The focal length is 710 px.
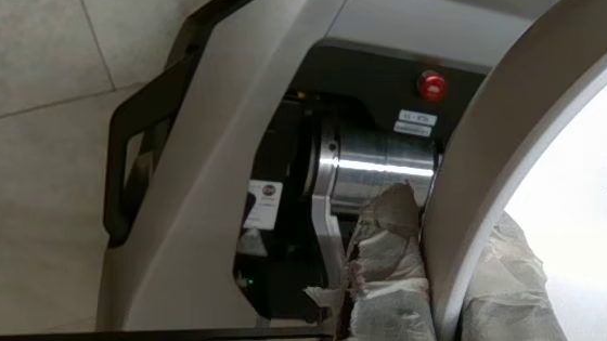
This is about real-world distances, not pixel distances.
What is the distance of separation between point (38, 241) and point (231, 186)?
15.90 inches

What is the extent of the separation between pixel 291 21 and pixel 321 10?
0.096ft

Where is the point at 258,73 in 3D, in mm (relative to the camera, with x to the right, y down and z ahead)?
(-40, -89, 683)

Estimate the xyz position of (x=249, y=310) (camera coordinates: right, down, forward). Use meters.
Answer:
(-0.061, 0.164, 0.823)

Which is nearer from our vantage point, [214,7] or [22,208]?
[214,7]

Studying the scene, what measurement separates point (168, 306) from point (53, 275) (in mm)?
320

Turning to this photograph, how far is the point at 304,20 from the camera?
66.7 cm

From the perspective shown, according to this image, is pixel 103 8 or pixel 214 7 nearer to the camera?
pixel 214 7

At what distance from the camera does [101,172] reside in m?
0.972

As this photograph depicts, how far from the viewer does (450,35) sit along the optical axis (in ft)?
2.282

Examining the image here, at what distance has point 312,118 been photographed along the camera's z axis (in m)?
0.766

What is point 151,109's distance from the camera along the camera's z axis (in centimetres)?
71.3

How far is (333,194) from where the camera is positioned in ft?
2.601

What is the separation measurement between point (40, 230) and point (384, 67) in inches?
21.83

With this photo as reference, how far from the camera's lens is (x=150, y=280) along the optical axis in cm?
76.1

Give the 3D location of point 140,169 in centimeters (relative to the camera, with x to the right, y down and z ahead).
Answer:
(-16.7, 0.1, 76.1)

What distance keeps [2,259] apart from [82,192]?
15.3cm

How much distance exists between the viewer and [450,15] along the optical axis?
68.6 centimetres

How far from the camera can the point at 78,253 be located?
3.353ft

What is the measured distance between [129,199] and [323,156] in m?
0.210
